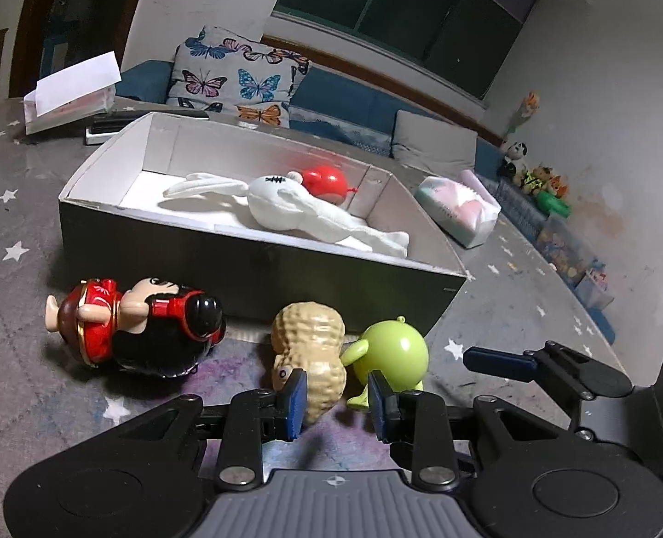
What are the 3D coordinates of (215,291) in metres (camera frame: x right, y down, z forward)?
(-0.072, 0.013, 0.205)

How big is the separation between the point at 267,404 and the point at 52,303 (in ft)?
0.429

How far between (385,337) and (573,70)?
9.634 ft

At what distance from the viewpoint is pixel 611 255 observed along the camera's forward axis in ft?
5.257

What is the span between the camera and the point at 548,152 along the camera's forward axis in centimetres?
209.0

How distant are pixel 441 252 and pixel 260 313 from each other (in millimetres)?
156

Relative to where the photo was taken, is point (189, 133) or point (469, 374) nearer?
point (469, 374)

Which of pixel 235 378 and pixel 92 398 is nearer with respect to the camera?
pixel 92 398

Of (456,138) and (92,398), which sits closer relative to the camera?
(92,398)

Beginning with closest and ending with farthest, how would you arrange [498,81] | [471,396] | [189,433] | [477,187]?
1. [189,433]
2. [471,396]
3. [477,187]
4. [498,81]

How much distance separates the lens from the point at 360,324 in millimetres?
250

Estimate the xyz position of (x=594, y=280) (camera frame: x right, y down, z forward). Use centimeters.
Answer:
(152.6, 3.1, 155.5)

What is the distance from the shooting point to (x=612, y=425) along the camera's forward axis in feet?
0.401

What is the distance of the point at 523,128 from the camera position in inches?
91.42

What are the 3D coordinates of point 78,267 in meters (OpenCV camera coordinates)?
(-0.160, -0.004, 0.173)

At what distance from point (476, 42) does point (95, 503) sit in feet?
11.192

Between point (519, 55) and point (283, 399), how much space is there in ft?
11.309

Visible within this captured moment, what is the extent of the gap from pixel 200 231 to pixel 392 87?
8.161 feet

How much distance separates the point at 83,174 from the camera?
17.2cm

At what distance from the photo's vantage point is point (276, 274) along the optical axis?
204 mm

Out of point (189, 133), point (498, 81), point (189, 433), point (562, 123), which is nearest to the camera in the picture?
point (189, 433)

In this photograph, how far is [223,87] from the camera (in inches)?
54.53

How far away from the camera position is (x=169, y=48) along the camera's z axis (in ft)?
4.933
